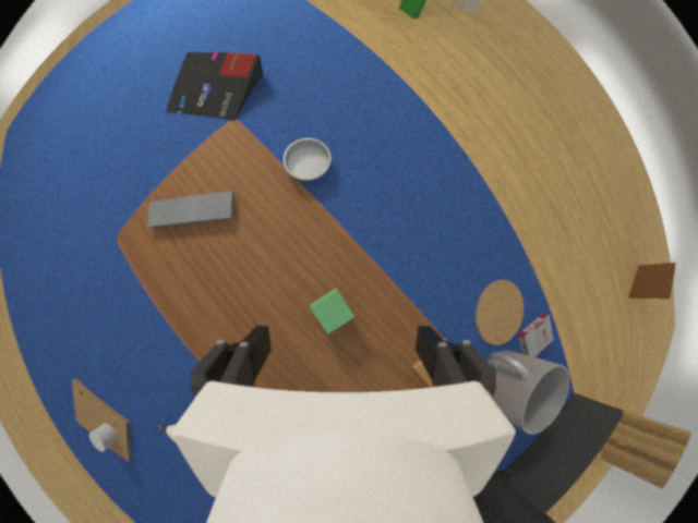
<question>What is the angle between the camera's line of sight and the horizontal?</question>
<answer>approx. 82°</answer>
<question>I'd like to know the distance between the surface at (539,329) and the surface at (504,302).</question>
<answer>approx. 3.5 inches</answer>
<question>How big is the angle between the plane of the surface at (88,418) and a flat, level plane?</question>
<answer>approx. 0°</answer>
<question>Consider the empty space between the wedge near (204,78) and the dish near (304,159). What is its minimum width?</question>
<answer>approx. 4.1 inches</answer>
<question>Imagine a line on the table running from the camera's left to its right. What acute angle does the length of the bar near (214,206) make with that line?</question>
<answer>approx. 3°</answer>
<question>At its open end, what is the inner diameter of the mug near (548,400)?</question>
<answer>approx. 3.7 inches</answer>
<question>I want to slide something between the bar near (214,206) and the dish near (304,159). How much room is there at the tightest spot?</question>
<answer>approx. 2.8 inches</answer>
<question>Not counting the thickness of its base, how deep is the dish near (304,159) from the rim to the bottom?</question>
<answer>approx. 0.5 inches</answer>
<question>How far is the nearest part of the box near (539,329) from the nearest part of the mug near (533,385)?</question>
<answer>approx. 0.4 inches</answer>
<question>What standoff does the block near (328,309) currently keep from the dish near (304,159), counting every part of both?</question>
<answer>approx. 5.2 inches</answer>
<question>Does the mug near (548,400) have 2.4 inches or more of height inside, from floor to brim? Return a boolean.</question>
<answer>true</answer>
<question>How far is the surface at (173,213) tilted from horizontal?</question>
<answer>approx. 0°</answer>
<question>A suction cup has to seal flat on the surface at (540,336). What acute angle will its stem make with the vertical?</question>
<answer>approx. 0°</answer>
